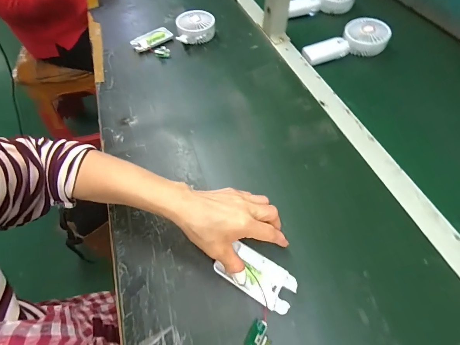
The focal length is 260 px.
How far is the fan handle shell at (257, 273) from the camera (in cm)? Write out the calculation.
Edges: (215, 261), (288, 309)
Actual size ≈ 10.8 cm
Apparent size = sqrt((288 - 215)^2 + (309 - 261)^2) = 87 px
Distance = focal length * actual size / apparent size = 260 * 10.8 / 87 = 32.3 cm
